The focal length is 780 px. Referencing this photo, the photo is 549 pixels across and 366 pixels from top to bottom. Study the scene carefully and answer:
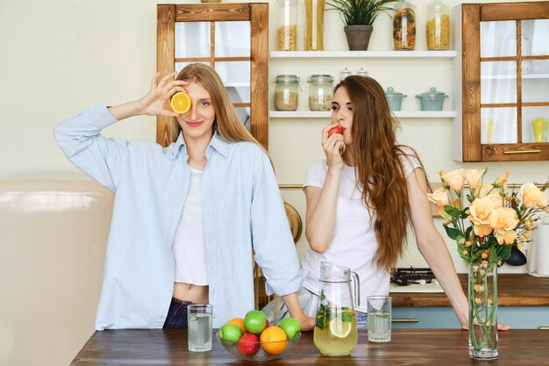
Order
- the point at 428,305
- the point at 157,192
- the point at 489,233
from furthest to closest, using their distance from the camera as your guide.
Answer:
the point at 428,305
the point at 157,192
the point at 489,233

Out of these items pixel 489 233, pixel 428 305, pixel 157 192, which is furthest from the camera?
pixel 428 305

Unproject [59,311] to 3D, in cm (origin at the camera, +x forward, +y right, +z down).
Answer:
(311, -86, 51)

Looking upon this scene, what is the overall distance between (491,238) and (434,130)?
1.91 m

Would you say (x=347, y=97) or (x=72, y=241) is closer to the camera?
(x=347, y=97)

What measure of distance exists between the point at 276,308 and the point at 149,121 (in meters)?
1.47

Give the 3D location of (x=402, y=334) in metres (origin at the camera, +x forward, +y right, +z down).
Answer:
(1.97, 0.32, 0.38)

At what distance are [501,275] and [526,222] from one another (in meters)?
1.89

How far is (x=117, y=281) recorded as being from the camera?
225 cm

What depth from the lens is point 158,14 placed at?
333 centimetres

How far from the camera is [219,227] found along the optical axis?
7.49ft

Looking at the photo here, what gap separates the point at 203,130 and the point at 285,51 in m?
1.20

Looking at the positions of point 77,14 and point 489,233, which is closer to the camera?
point 489,233

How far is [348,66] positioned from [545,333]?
1.85 meters

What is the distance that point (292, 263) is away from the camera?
7.43 feet

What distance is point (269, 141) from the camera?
3.58 meters

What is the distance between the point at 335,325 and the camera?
1741mm

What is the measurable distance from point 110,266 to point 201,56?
135 cm

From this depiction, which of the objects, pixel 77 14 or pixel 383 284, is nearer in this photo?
pixel 383 284

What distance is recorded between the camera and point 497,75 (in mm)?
3361

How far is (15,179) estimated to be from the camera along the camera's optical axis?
330 cm

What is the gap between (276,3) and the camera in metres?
3.44

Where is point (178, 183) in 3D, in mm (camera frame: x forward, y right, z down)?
(2305, -284, 3)
